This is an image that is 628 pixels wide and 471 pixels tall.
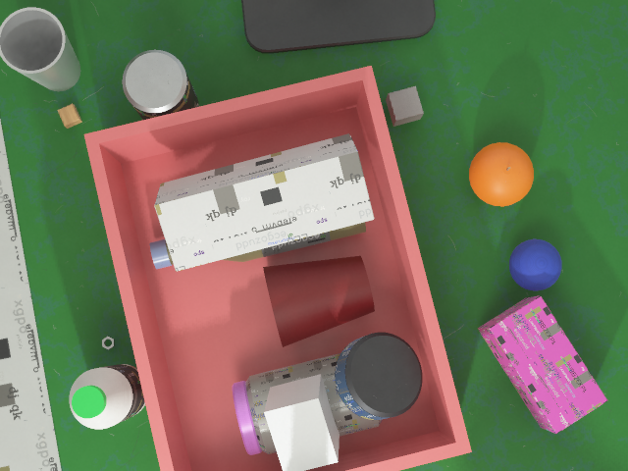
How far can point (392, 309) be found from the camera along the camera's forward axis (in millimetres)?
1077

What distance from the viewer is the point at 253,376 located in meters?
1.016

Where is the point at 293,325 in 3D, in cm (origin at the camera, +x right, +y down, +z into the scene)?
(-2.1, 9.3, 99.6)

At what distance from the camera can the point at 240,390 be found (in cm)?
100.1

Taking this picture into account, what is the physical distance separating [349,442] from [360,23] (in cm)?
47.2

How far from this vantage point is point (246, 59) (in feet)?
3.632

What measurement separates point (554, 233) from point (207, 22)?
464mm

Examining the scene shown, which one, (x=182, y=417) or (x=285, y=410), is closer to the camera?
(x=285, y=410)

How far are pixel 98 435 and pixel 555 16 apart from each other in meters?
0.703

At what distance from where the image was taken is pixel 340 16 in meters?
1.103

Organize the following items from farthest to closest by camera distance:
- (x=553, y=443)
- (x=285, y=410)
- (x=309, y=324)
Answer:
(x=553, y=443), (x=309, y=324), (x=285, y=410)

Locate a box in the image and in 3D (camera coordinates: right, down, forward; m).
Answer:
(543, 364), at (0.239, 0.135, 1.006)

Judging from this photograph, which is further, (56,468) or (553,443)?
(56,468)

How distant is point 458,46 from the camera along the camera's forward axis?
1.111 metres

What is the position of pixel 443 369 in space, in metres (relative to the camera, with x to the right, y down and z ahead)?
(0.128, 0.133, 0.955)

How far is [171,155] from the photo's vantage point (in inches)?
42.98

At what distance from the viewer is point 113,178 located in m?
1.011

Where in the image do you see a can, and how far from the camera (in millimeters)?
(378, 376), 952 millimeters
